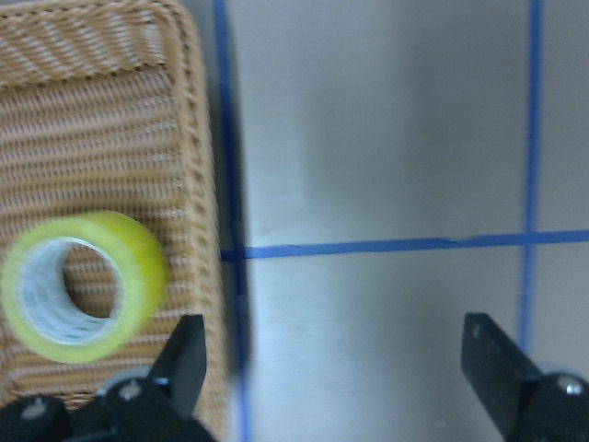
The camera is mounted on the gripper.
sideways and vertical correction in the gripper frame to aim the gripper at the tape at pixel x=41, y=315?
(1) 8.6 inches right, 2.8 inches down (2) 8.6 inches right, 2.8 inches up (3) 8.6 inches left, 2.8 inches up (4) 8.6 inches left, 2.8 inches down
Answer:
4
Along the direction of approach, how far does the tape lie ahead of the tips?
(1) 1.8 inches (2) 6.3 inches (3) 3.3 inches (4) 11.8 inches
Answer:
2
